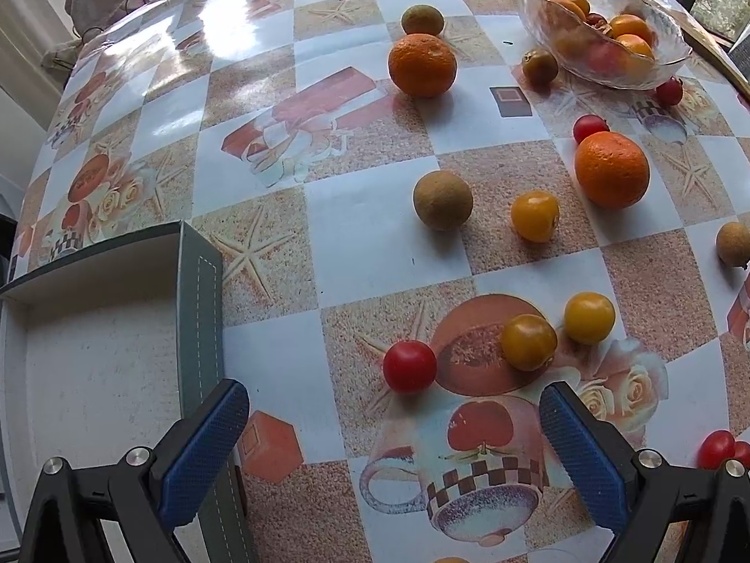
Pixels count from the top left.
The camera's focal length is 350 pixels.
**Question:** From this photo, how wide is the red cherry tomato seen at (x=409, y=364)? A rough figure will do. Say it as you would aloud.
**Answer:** Twenty millimetres.

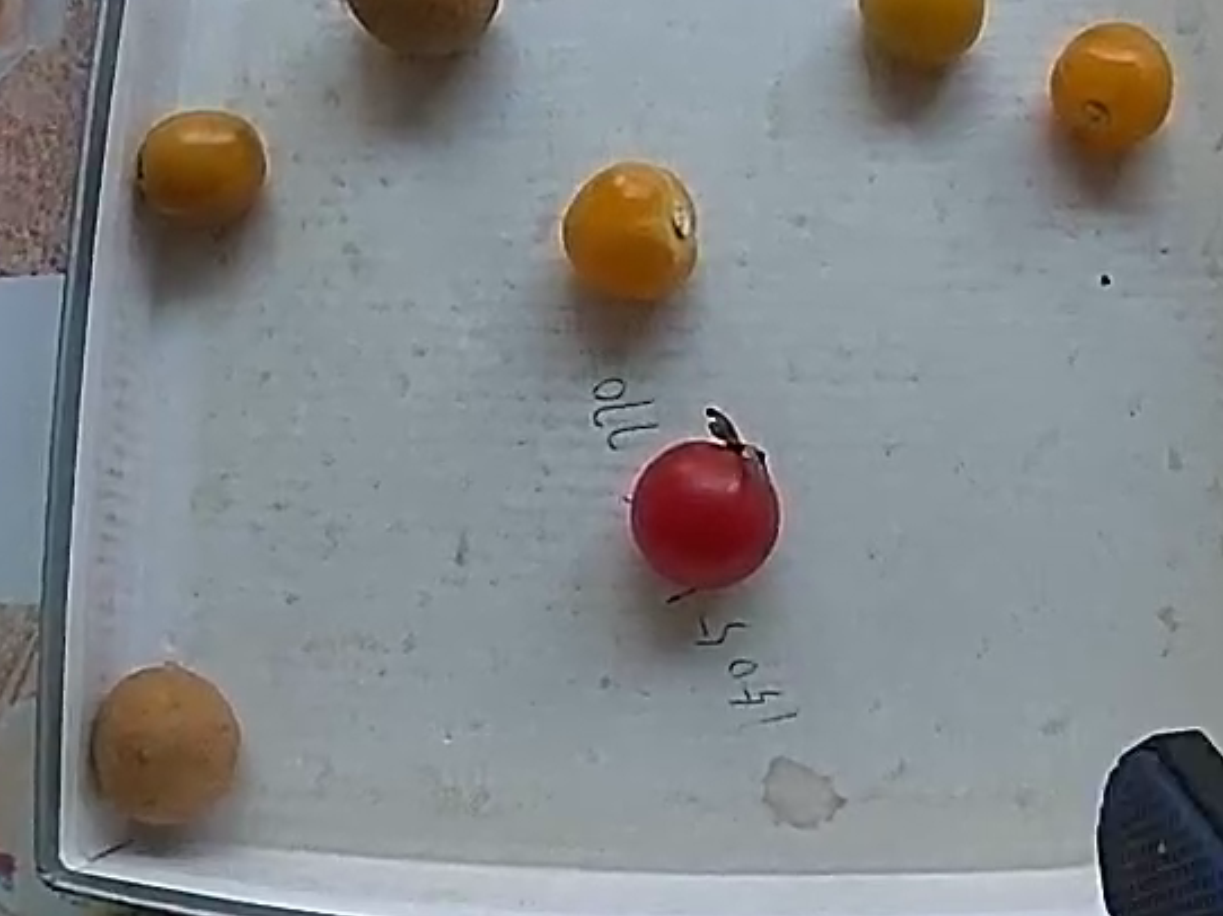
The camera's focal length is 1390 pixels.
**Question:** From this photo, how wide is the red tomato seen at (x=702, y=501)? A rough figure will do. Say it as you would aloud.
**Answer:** Twenty-three millimetres.

